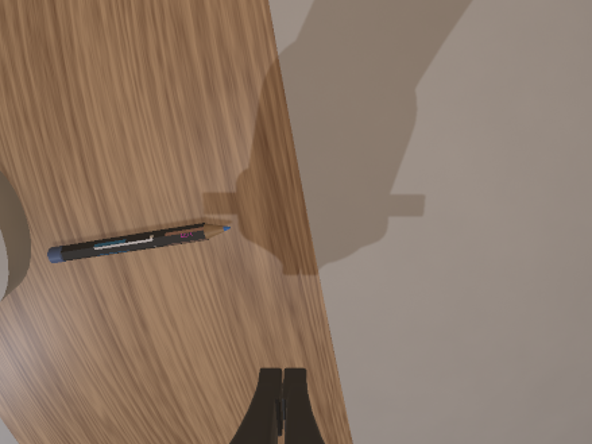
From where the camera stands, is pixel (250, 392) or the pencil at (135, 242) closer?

The pencil at (135, 242)

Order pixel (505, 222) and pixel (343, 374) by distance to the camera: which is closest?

Pixel (505, 222)

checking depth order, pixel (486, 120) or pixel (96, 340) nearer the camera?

Pixel (486, 120)

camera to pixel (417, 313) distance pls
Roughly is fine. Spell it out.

Twenty-two centimetres

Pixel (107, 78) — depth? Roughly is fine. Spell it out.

Nineteen centimetres

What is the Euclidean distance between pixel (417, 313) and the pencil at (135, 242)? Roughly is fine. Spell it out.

Fifteen centimetres

